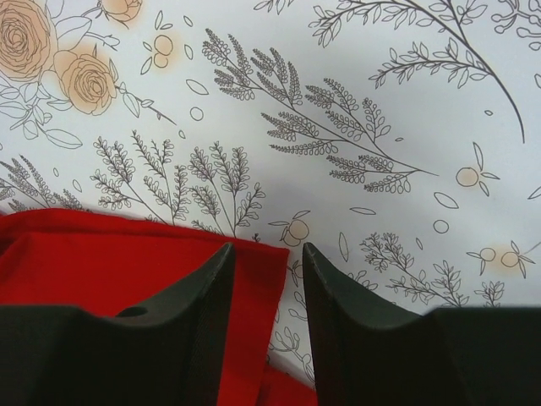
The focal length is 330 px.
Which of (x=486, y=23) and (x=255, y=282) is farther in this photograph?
(x=255, y=282)

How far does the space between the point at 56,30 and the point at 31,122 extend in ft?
0.15

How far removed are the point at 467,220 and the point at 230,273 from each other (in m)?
0.10

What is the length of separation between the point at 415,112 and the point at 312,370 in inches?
5.13

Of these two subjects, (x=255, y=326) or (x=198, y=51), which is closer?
(x=198, y=51)

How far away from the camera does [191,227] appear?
0.16m

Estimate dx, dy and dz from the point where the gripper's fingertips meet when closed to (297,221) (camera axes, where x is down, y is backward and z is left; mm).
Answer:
(-13, -1, -13)

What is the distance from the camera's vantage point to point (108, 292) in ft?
0.56

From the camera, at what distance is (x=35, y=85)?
15.8cm

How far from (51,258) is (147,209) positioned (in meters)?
0.06

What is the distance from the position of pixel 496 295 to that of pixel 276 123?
121 millimetres

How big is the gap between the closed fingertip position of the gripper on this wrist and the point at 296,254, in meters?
0.01

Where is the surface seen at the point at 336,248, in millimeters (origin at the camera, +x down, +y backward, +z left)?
(19, -150, -30)

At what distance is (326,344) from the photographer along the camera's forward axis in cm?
8.5

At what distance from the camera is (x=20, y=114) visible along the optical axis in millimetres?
163

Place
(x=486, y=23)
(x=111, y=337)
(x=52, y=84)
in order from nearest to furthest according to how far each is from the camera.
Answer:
(x=111, y=337) → (x=486, y=23) → (x=52, y=84)

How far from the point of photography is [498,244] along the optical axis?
0.14 meters

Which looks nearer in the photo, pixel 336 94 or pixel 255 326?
pixel 336 94

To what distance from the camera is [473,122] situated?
0.422 feet

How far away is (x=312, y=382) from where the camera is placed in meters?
0.17

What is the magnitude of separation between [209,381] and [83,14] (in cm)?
15.9

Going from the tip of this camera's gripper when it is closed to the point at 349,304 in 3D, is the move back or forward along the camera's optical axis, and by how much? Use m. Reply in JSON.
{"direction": "back", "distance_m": 0.069}

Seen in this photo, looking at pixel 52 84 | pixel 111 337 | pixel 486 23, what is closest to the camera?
pixel 111 337

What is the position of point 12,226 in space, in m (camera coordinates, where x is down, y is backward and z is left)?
(0.010, -0.167, 0.132)

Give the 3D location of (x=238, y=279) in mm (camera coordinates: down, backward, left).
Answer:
(35, -159, 15)

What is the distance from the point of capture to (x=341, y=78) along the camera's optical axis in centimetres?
13.4

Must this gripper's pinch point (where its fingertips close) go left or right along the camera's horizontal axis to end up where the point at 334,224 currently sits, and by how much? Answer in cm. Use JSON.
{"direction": "right", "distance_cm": 3.0}
